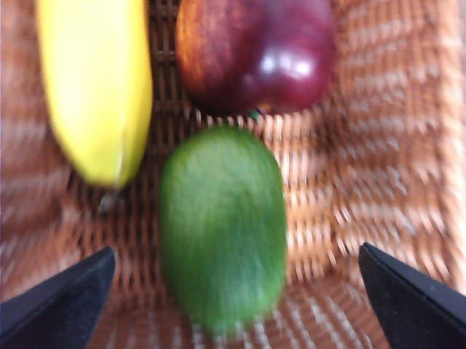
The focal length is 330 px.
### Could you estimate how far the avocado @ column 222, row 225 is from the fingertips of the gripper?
0.014 m

